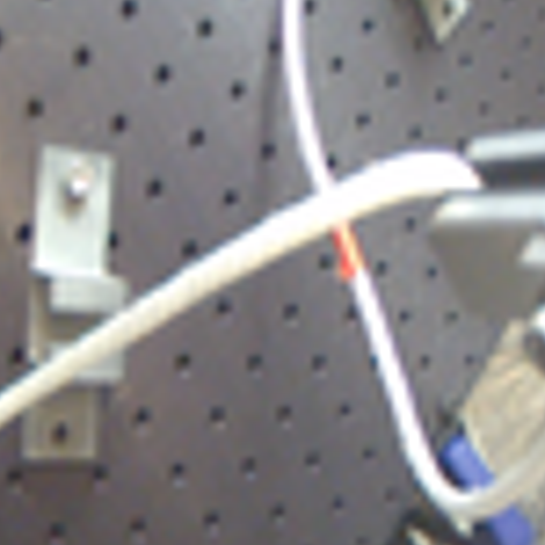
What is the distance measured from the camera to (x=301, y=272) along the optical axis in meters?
0.345

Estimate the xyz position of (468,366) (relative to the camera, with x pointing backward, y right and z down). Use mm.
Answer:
(-411, 108, 40)

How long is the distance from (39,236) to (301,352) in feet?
0.422

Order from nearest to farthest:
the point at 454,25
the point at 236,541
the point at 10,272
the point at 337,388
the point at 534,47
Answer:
the point at 10,272, the point at 236,541, the point at 337,388, the point at 454,25, the point at 534,47

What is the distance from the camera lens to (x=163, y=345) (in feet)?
1.011

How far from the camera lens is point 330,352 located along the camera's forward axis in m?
0.356

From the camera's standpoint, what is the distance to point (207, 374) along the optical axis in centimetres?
32.0

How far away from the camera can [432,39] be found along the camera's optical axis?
383 mm

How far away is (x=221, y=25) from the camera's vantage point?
31.4 cm

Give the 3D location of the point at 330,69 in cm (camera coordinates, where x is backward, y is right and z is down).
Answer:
(-34.9, 2.7, -7.1)

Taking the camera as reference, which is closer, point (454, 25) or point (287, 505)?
point (287, 505)

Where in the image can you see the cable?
(192, 279)

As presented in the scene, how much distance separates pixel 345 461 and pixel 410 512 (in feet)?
0.386

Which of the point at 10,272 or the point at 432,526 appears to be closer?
the point at 10,272

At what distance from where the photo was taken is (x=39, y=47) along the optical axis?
272 millimetres

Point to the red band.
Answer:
(345, 257)

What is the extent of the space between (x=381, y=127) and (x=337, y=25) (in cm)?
4.4

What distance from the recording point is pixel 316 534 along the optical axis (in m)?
0.357

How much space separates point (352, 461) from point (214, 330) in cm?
9.3
